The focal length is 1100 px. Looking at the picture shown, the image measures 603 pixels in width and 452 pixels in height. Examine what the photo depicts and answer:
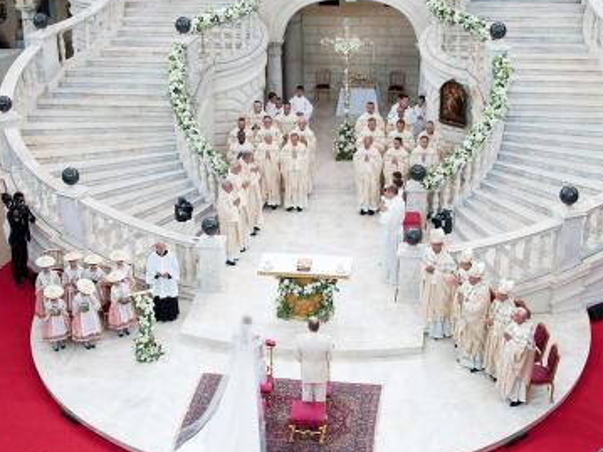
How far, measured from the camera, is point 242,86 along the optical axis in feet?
71.1

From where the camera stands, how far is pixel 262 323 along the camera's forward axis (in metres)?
15.3

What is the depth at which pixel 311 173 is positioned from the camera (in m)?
20.4

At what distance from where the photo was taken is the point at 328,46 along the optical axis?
82.3 feet

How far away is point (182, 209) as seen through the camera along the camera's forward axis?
1668cm

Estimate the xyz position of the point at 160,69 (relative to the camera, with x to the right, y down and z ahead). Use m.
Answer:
(-2.75, -3.04, 21.26)

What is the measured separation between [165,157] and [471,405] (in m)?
8.20

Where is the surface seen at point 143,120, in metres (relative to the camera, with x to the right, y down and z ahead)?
(-2.93, -1.96, 20.27)

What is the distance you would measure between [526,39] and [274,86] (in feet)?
18.5

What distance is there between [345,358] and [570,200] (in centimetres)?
402

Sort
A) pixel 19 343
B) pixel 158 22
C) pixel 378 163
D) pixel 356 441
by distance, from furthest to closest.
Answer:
pixel 158 22 → pixel 378 163 → pixel 19 343 → pixel 356 441

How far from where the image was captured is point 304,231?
18.2 m

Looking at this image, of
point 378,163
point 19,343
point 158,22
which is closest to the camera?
point 19,343

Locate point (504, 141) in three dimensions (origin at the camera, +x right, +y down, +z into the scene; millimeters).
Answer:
(3534, -1464, 19156)

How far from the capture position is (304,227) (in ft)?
60.3

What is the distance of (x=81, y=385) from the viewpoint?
14.2 m

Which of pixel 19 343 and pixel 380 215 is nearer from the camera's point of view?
pixel 19 343

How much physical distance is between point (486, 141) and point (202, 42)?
237 inches

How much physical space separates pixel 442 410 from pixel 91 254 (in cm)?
550

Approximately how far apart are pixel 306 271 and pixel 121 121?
6887 mm

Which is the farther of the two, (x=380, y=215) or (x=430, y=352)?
(x=380, y=215)

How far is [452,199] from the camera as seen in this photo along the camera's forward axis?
17.9 metres

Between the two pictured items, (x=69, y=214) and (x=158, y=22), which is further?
(x=158, y=22)
